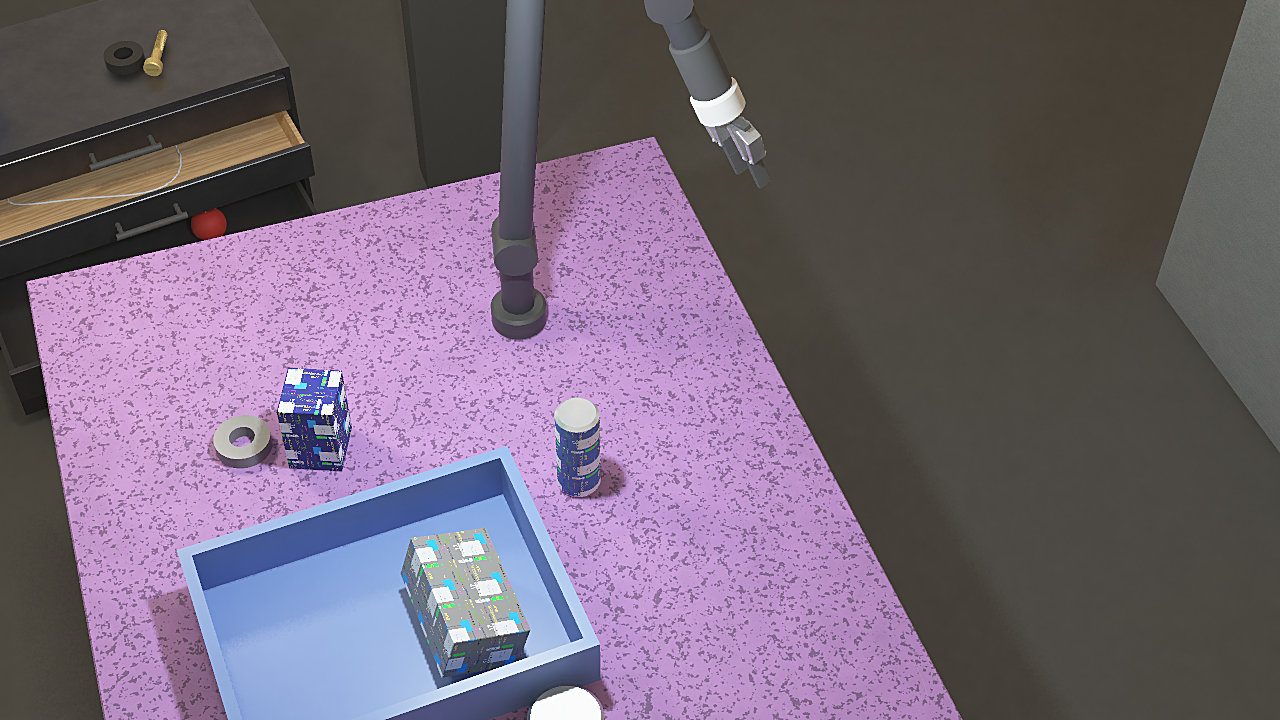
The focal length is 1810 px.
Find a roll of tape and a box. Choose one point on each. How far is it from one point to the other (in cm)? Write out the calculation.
Roll of tape: at (237, 431), depth ≈ 226.1 cm
Box: at (464, 602), depth ≈ 201.5 cm
Gap across the image ≈ 35.6 cm
Depth gap = 226.1 - 201.5 = 24.6 cm
Distance = √(gap across the image² + depth gap²) = √(35.6² + 24.6²) = 43.3 cm
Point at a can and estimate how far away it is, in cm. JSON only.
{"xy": [578, 446], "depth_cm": 213.4}
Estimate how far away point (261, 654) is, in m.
2.061
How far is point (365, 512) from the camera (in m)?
2.132
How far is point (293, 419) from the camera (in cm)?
216.5
